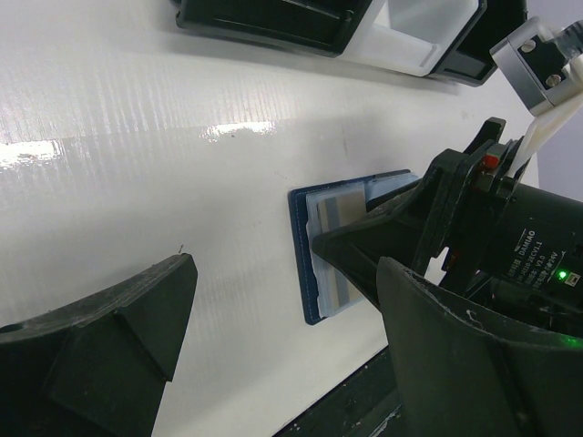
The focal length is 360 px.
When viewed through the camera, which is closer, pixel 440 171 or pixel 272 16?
pixel 440 171

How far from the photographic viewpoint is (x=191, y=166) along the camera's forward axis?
0.694 feet

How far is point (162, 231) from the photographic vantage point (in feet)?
0.66

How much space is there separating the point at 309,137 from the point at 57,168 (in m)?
0.17

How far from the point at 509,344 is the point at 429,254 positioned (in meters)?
0.14

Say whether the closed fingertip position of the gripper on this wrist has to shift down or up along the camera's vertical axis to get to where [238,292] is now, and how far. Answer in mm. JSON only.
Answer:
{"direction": "down", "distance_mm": 30}

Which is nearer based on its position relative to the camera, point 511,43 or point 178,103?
point 511,43

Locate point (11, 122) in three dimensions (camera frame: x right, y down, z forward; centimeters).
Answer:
(-12.6, -4.4, 15.7)

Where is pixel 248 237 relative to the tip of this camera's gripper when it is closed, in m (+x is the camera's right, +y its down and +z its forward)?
(-0.027, -0.006, 0.088)

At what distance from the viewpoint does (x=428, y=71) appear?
0.33 m

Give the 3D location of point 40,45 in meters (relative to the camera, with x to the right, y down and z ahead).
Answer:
(-0.118, -0.082, 0.164)

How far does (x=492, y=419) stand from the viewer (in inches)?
2.50

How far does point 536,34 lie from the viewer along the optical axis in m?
0.16

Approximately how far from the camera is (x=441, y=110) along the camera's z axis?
407 mm

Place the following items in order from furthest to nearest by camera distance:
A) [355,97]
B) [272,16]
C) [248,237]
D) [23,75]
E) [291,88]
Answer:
[355,97]
[291,88]
[248,237]
[272,16]
[23,75]

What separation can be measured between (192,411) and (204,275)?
8.1 centimetres

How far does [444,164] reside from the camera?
17.1 centimetres

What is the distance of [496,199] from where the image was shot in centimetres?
17.5

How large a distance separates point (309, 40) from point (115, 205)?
0.16 meters

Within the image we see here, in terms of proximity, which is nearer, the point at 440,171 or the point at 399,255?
the point at 440,171

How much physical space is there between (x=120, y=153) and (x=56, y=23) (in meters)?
0.07

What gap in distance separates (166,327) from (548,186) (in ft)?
2.51

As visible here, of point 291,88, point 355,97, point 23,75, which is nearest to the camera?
point 23,75

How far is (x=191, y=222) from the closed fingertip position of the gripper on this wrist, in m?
0.09

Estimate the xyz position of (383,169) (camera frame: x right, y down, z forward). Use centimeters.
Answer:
(8.3, -4.9, 33.6)

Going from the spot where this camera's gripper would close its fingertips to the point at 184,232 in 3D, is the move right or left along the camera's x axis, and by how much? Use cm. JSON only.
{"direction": "left", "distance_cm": 6.0}

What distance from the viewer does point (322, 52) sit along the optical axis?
9.52 inches
